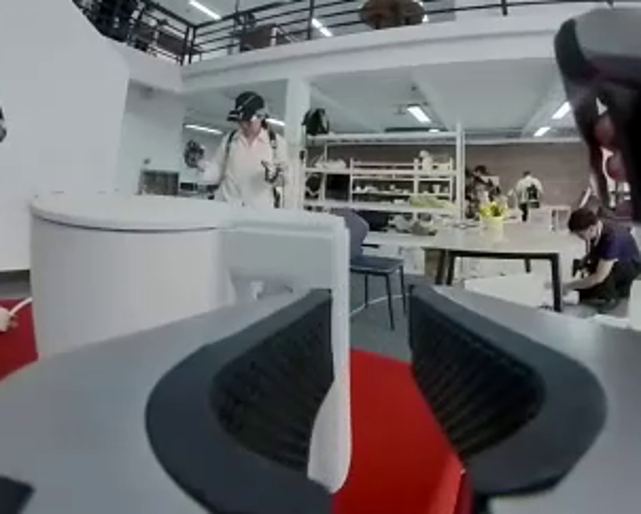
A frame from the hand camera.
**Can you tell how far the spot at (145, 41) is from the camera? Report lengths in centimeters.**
around 380.1cm

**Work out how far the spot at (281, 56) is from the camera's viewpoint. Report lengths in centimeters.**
around 348.3cm

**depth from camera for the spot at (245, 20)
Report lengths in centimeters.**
around 412.0cm

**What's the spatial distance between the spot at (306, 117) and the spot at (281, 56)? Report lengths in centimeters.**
around 90.2cm

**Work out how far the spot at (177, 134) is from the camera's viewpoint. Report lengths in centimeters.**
around 511.8cm

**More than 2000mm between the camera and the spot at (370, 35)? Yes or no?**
yes

